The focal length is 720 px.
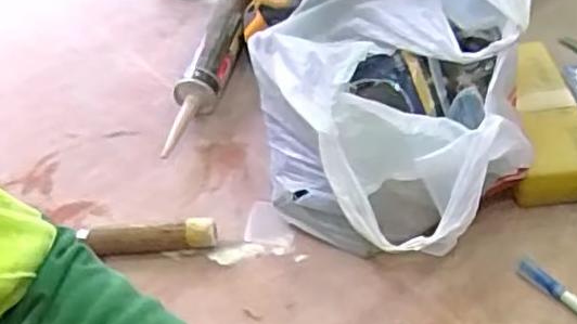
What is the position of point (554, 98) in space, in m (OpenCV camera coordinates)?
(0.289, -0.070, 0.754)

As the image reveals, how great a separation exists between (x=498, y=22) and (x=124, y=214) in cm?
43.8

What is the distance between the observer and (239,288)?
2.163 ft

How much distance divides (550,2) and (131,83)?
0.569 meters

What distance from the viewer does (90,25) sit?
1031 millimetres

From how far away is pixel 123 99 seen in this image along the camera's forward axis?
86.0cm

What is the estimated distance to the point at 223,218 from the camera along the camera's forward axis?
0.744m

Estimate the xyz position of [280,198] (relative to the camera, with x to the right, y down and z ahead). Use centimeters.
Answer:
(-0.7, 3.6, 69.3)

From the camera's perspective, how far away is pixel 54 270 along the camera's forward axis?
0.336 metres

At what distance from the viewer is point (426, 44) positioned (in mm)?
676

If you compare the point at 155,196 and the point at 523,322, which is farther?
the point at 155,196

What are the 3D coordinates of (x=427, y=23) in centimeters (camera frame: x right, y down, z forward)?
(13.9, -13.8, 70.5)

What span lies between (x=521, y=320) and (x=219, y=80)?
42.4 centimetres

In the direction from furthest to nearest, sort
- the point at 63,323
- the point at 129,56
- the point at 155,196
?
the point at 129,56 > the point at 155,196 > the point at 63,323

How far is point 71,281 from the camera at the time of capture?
1.105ft

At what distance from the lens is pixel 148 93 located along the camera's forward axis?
89.7cm

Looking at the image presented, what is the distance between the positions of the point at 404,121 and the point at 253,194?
0.618ft

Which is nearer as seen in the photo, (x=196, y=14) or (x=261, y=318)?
(x=261, y=318)

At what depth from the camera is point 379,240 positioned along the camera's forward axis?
606 mm

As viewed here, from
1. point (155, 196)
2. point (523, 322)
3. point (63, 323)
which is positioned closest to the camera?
point (63, 323)

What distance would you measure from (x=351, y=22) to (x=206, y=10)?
30.6cm

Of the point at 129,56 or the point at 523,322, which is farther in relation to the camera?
the point at 129,56

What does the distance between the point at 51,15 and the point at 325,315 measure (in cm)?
65.2
